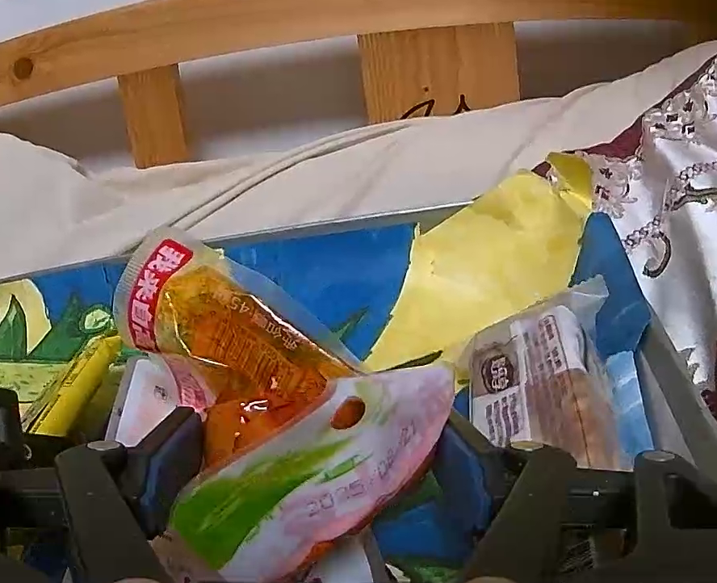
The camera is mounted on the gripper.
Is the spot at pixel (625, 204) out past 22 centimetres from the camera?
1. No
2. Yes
2. Yes
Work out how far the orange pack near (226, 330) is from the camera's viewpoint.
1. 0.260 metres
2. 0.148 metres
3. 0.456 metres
2. 0.148 metres
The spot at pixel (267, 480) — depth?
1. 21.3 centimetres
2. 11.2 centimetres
2. 11.2 centimetres
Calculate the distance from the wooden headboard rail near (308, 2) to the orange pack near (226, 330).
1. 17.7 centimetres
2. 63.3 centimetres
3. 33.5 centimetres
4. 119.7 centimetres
3. 33.5 centimetres
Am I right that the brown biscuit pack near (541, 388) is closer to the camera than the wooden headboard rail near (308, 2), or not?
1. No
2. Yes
2. Yes
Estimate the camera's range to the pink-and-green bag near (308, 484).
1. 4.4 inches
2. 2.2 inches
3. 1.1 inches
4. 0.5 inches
1. 4.4 inches
